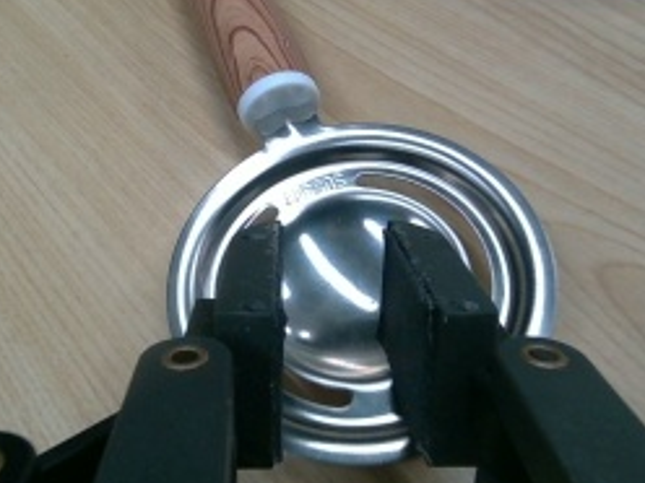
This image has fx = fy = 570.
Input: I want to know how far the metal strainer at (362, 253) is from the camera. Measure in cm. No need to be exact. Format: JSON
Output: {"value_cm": 11}
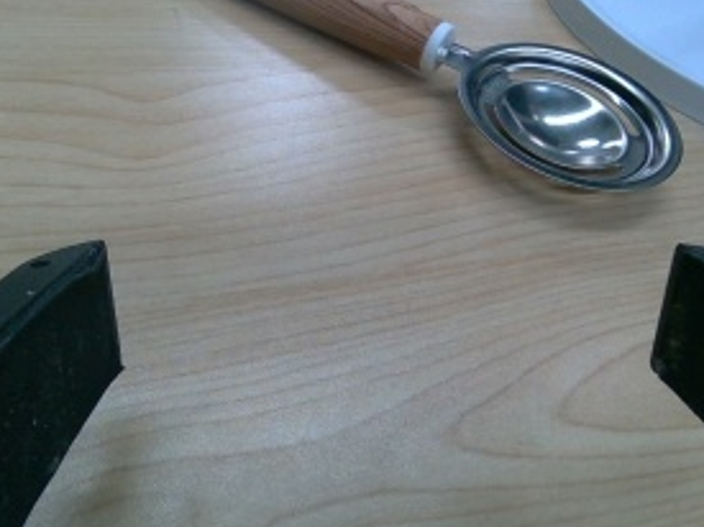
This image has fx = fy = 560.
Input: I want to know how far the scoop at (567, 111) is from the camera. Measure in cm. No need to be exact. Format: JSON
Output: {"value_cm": 18}
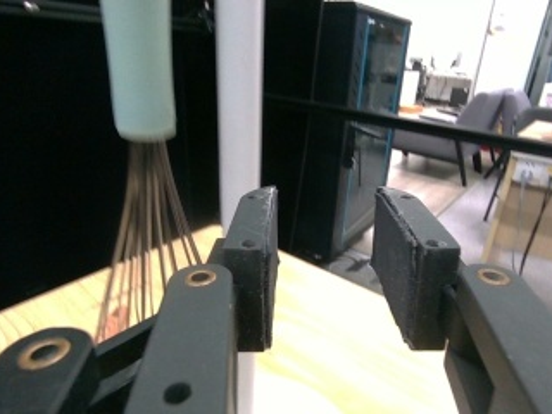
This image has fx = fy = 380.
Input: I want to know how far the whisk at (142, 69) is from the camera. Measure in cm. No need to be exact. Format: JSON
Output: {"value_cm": 13}
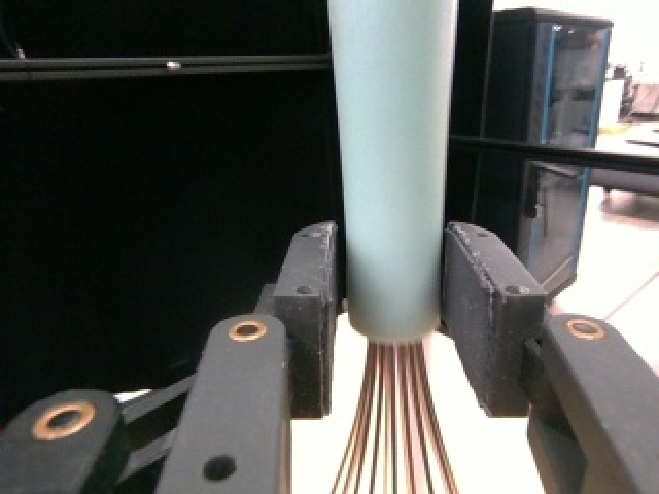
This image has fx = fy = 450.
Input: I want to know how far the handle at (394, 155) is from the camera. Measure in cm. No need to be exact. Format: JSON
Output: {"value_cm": 9}
